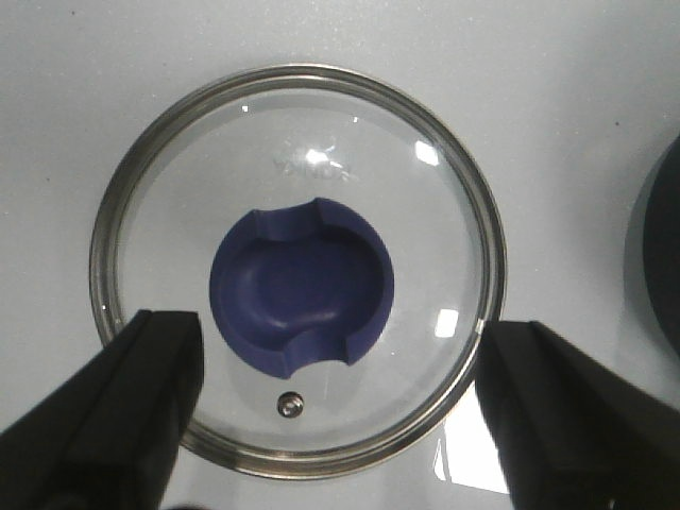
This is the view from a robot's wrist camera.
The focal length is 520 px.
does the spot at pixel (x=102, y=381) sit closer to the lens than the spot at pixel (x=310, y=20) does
Yes.
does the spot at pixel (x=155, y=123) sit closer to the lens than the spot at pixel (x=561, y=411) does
No.
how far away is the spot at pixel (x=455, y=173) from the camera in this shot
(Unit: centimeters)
23.3
